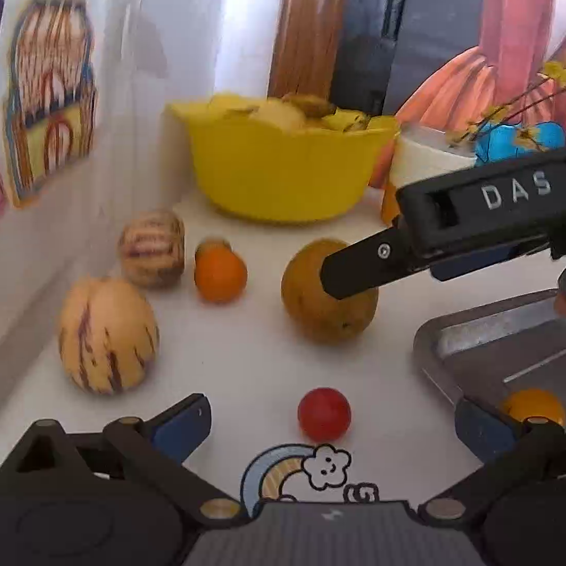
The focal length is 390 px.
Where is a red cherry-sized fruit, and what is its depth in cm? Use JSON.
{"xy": [325, 412], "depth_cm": 15.5}
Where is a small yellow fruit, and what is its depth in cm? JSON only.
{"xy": [534, 404], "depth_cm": 16.1}
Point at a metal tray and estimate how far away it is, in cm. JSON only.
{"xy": [537, 355], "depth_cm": 23.8}
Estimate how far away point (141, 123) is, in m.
0.24
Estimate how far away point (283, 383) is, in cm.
18.7
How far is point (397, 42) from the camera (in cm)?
54.8
